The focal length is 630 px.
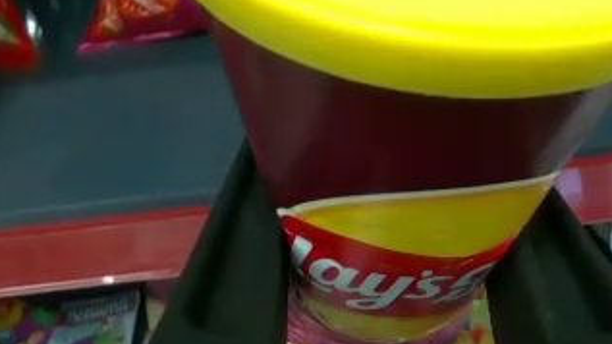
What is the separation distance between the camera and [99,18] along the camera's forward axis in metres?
0.468

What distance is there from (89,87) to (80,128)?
0.158 feet

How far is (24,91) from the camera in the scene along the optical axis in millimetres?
445

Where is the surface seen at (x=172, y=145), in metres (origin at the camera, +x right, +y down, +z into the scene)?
(-0.079, -0.016, 0.379)

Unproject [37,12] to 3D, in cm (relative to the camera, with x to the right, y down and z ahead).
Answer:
(-21.8, -13.1, 51.8)

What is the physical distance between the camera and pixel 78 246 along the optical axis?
0.337m

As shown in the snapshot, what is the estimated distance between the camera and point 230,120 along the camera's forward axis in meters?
0.392

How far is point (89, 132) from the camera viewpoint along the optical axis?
0.400m

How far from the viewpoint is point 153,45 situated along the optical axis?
18.68 inches

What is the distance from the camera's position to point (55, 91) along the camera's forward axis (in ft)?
1.448

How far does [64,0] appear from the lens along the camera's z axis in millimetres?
523

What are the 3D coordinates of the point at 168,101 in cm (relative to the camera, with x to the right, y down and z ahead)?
(-8.9, -4.7, 41.7)

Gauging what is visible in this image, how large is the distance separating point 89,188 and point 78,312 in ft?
1.662

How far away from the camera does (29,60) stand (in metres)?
0.477
